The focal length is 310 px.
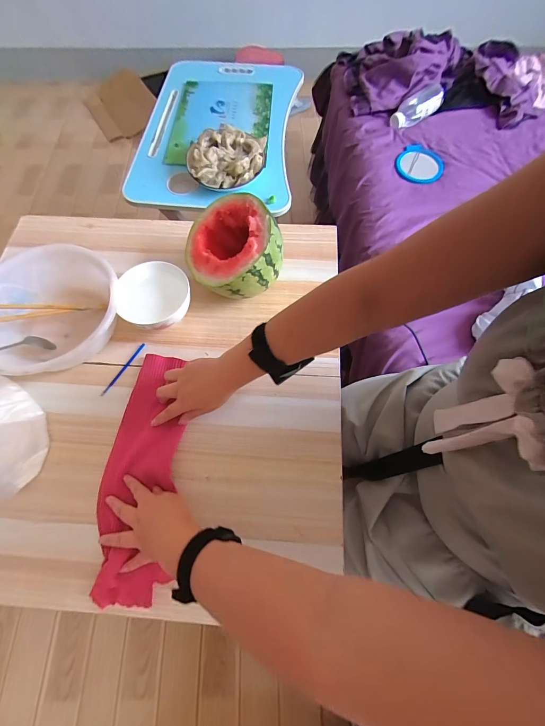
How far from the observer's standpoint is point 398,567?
42.3cm

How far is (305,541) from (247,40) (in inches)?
69.14

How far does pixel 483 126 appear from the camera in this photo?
83.0 cm

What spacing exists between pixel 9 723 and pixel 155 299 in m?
1.085

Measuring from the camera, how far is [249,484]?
1.513 ft

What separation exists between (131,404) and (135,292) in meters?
0.190

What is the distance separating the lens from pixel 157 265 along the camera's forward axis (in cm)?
54.9

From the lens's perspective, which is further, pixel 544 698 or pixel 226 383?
pixel 226 383

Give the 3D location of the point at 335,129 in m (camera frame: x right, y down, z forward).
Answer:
(0.181, -0.675, 0.899)

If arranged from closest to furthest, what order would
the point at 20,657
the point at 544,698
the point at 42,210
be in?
the point at 544,698 → the point at 20,657 → the point at 42,210

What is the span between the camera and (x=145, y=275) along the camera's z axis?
1.803ft

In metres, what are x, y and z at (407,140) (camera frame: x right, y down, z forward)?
(0.351, -0.577, 0.806)

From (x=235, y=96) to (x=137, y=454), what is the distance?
2.927ft

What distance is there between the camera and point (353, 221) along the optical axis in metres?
0.782

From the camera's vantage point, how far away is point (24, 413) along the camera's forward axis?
486 millimetres

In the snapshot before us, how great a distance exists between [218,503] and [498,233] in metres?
0.451

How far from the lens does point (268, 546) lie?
0.427 metres

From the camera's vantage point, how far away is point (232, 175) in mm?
685

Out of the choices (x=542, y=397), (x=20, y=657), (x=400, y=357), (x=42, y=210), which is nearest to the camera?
(x=542, y=397)

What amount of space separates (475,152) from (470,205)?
755 millimetres

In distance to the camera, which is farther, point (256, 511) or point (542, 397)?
point (256, 511)

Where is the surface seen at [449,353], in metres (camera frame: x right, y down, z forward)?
(0.356, -0.019, 0.627)

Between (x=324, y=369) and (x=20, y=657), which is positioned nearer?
(x=324, y=369)
